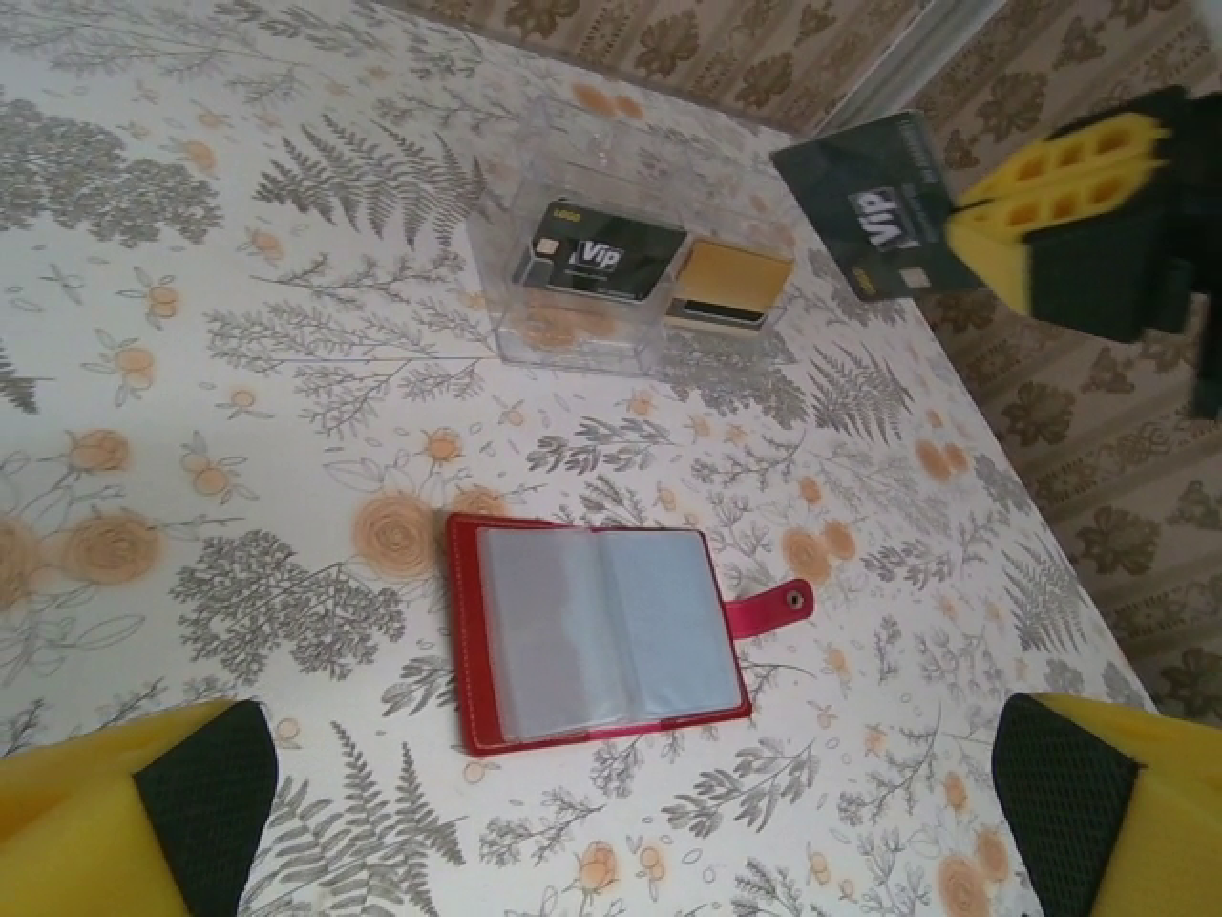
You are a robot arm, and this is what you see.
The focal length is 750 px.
<question>the black card located at (867, 186), width
(1) 3.2 inches
(2) 5.6 inches
(3) 9.7 inches
(4) 1.8 inches</question>
<answer>(4) 1.8 inches</answer>
